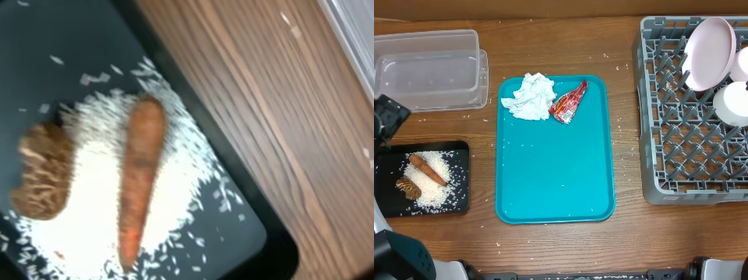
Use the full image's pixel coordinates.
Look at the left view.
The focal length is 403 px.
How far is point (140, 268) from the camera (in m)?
0.30
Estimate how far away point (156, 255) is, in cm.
30.1
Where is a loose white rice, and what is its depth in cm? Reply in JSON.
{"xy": [175, 197], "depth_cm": 29.3}
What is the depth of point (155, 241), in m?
0.30
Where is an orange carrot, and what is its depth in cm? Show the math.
Location: (141, 178)
Endpoints: (121, 181), (152, 185)
Span in pixels = sqrt((152 - 121)**2 + (185 - 181)**2) = 31 px
True span ~ 2.1 cm
Distance = focal length * true span / span in pixels = 403 * 2.1 / 31 = 27.3 cm
